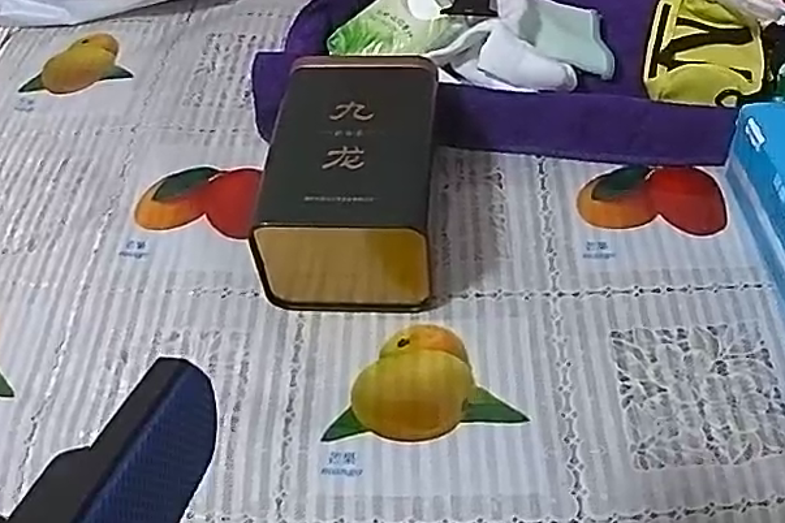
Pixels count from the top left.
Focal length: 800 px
If I tell a helper to swap the green packet at (x=384, y=26) with the yellow pouch at (x=703, y=52), in which direction would they carry the green packet at (x=384, y=26) across the image, right or left?
A. left
B. right
Answer:
B
Would choosing the green packet at (x=384, y=26) be an error if the request was for whichever of the green packet at (x=384, y=26) and the yellow pouch at (x=703, y=52) is further left in the image?
A. no
B. yes
Answer:
A
After a vertical flip of this frame, where would the purple cloth at (x=566, y=130) appear: right or left?
A. left
B. right
Answer:
B
